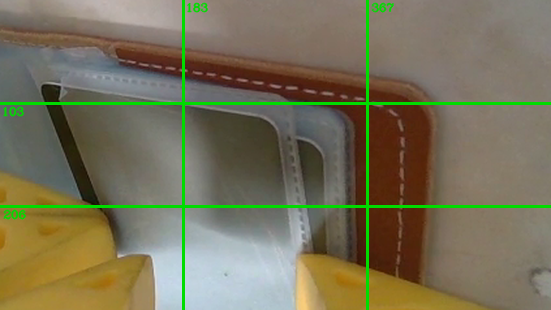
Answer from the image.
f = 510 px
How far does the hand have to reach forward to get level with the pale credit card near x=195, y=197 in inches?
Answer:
Roughly 0.4 in
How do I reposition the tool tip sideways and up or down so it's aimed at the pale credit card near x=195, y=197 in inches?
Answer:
Left 0.2 in and up 0.4 in
